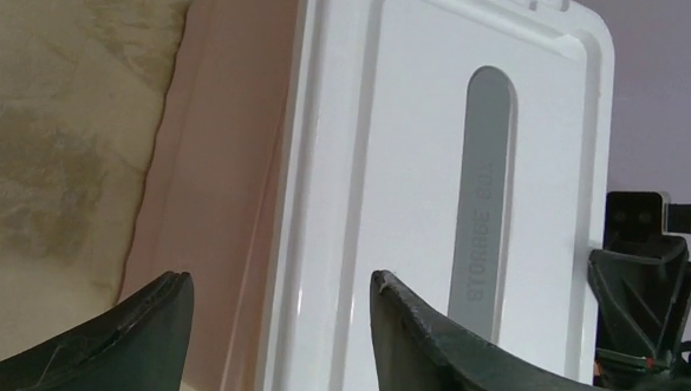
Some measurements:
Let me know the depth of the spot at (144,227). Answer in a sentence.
The camera is separated from the spot at (144,227) by 32.3 centimetres.
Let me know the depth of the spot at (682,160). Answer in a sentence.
The camera is separated from the spot at (682,160) by 78.3 centimetres.
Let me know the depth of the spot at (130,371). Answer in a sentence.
The camera is separated from the spot at (130,371) by 9.0 centimetres.
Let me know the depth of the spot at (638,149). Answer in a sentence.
The camera is separated from the spot at (638,149) by 81.7 centimetres.
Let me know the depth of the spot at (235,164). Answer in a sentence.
The camera is separated from the spot at (235,164) by 27.0 centimetres.
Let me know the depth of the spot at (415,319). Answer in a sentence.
The camera is separated from the spot at (415,319) by 10.3 centimetres.
